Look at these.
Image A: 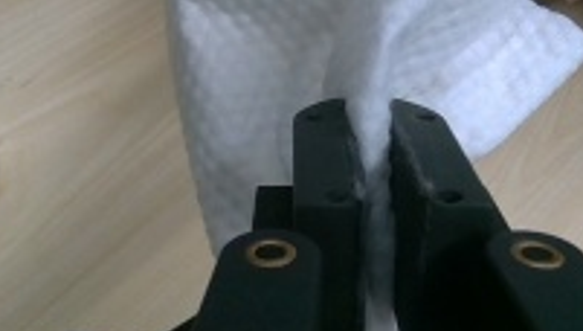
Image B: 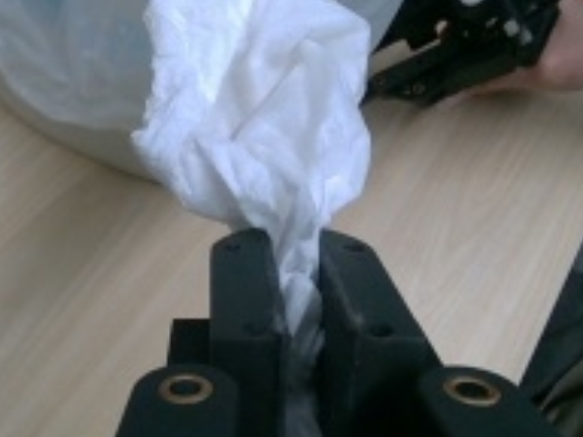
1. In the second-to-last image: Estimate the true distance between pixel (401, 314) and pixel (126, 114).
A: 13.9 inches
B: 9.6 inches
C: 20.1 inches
B
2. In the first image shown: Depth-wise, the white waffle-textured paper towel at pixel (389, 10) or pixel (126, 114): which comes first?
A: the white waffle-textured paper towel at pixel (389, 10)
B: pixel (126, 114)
A
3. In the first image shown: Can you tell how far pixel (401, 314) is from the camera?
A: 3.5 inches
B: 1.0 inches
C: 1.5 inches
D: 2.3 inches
A
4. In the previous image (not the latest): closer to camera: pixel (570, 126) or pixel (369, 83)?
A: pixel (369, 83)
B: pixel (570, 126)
A
